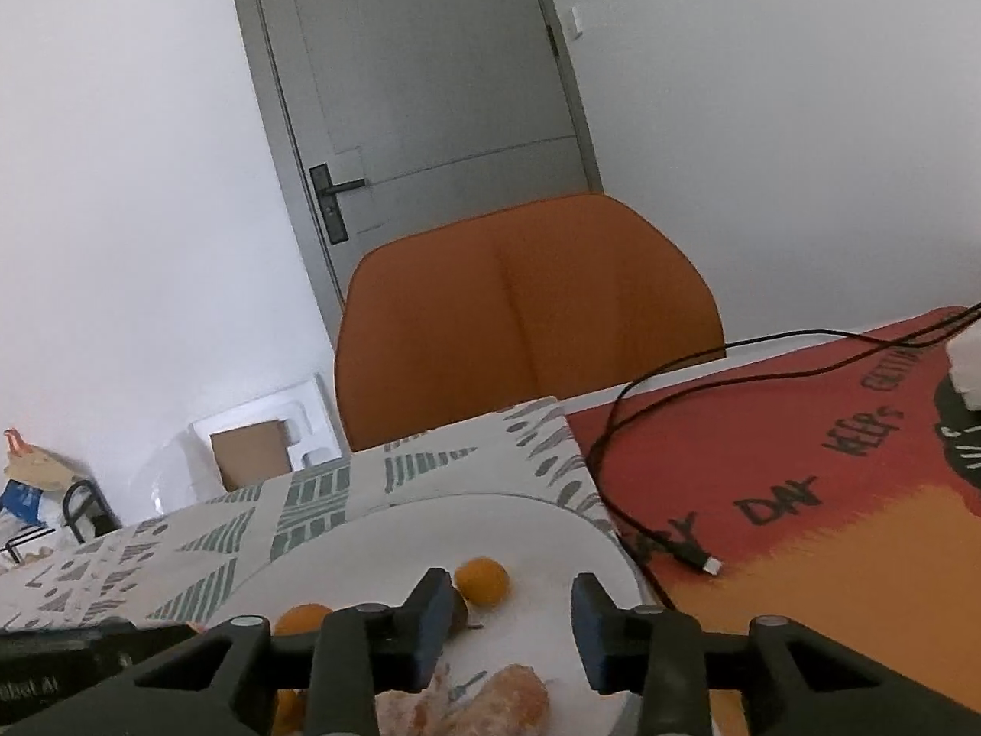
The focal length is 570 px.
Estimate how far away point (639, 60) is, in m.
1.038
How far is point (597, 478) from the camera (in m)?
0.369
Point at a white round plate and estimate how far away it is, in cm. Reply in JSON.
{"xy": [375, 557], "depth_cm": 28.8}
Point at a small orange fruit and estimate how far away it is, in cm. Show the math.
Pixel: (481, 581)
Edges: (467, 561), (500, 602)
Span in the image = sqrt((500 - 467)^2 + (602 - 561)^2) = 53 px
Actual span ≈ 2.4 cm
Distance = focal length * actual span / span in the image = 570 * 2.4 / 53 = 25.8 cm
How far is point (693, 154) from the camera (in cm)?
101.6
